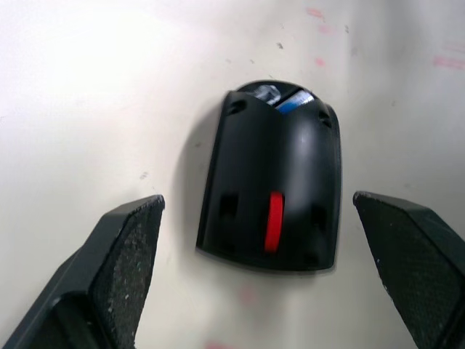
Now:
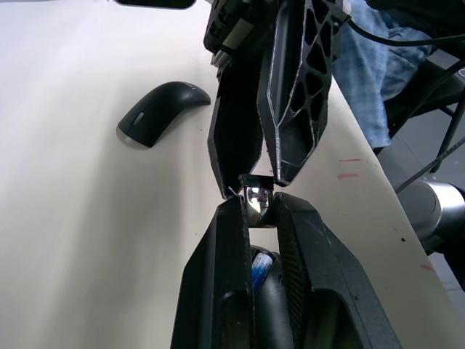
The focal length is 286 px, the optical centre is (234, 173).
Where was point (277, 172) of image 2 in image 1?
moved
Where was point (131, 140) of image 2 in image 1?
out of view
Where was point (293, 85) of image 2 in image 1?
moved
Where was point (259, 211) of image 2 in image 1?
moved
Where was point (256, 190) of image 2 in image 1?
moved
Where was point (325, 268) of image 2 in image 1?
on the gripper
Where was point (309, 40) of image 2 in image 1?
moved
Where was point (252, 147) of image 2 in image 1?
moved
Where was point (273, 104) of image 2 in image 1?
moved
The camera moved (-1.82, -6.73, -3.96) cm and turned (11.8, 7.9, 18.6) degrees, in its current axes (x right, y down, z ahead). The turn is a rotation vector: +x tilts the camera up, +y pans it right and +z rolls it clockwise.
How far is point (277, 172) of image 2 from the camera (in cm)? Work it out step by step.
In image 1: it moved, so can't triangulate
Depth by eye ≈ 9.2 cm
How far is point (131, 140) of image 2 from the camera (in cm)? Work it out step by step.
In image 1: out of view, so can't triangulate
Depth by eye ≈ 31.7 cm
